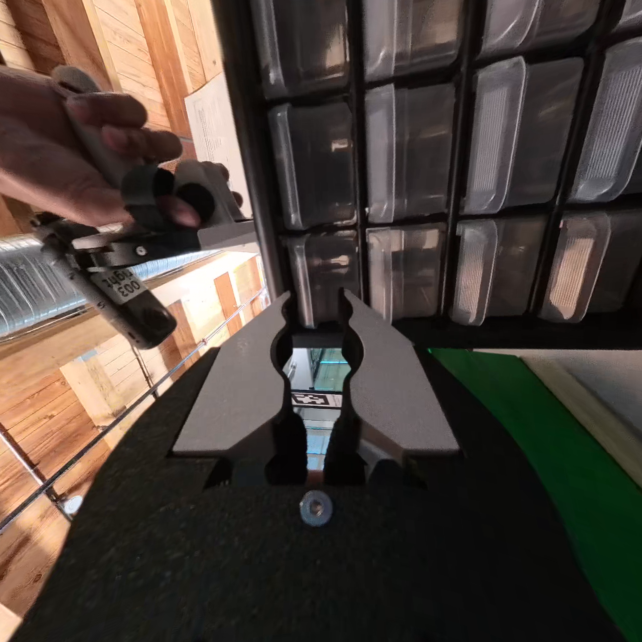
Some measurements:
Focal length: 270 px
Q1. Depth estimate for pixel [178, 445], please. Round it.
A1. 6 centimetres.

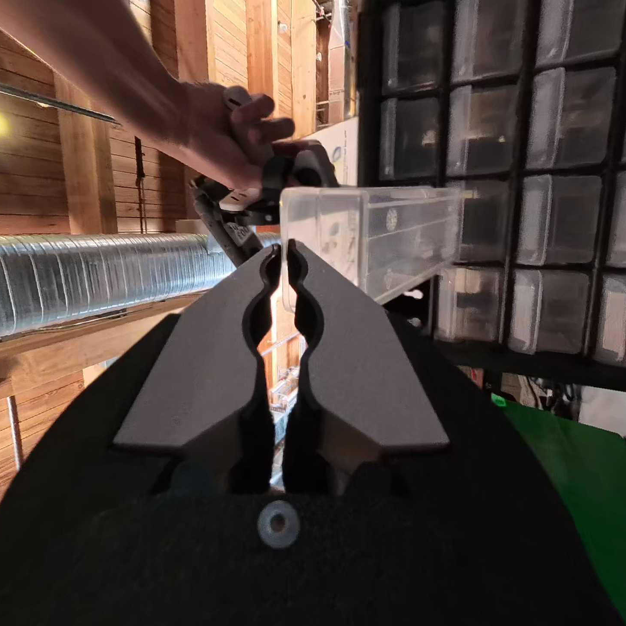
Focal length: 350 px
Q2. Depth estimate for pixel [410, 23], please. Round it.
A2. 23 centimetres.

